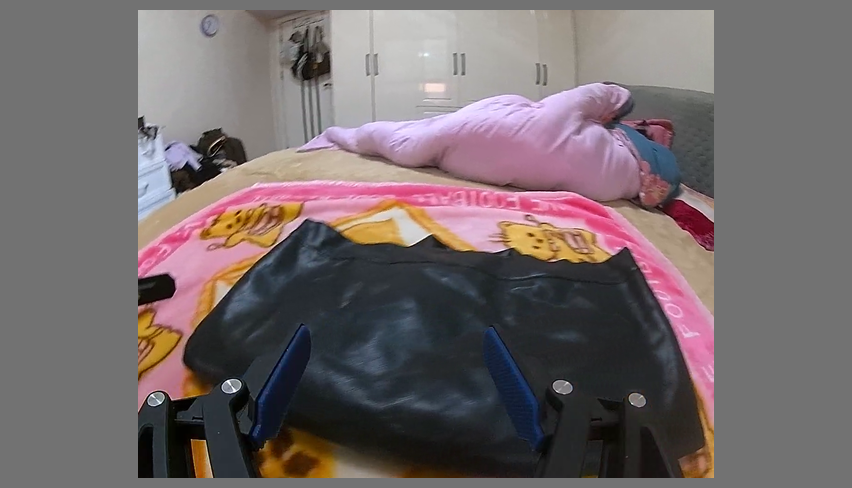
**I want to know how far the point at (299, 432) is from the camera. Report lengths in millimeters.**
Roughly 159 millimetres

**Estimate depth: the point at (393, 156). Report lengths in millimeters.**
Roughly 1042 millimetres

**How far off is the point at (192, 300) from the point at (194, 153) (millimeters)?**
Roughly 1770 millimetres

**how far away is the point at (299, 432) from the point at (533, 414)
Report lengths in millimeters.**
Roughly 176 millimetres

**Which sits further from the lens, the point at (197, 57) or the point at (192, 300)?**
The point at (197, 57)

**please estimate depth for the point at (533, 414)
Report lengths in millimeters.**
Roughly 65 millimetres

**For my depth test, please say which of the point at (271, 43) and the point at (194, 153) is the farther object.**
The point at (271, 43)

